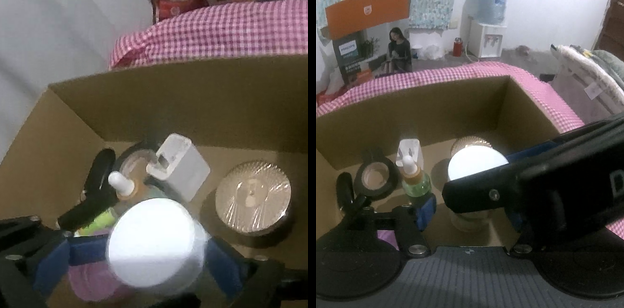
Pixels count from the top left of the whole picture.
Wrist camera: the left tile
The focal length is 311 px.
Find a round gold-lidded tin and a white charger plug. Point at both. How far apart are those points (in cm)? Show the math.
Round gold-lidded tin: pixel (253, 196), depth ≈ 21.4 cm
White charger plug: pixel (179, 163), depth ≈ 26.2 cm
Difference across the image ≈ 5.5 cm
Depth difference = 26.2 − 21.4 = 4.8 cm
Distance = √(difference across the image² + depth difference²) = √(5.5² + 4.8²) = 7.3 cm
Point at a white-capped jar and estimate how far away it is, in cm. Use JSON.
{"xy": [153, 246], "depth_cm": 13.7}
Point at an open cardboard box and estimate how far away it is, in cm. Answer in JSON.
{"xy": [225, 101], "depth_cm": 23.8}
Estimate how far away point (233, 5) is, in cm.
37.0
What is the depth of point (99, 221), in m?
0.32
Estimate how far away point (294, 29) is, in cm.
30.4
